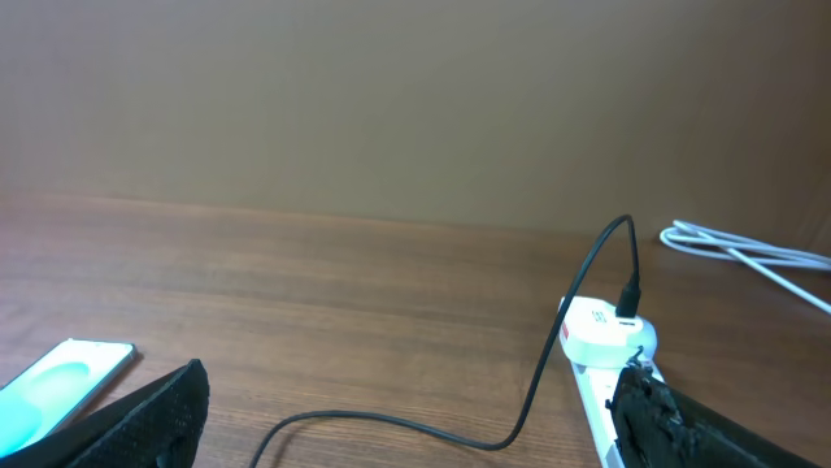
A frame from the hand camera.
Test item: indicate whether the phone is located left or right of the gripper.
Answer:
left
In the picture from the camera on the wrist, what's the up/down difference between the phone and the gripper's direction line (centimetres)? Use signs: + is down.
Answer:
+16.6
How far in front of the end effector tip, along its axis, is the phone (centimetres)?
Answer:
16.4
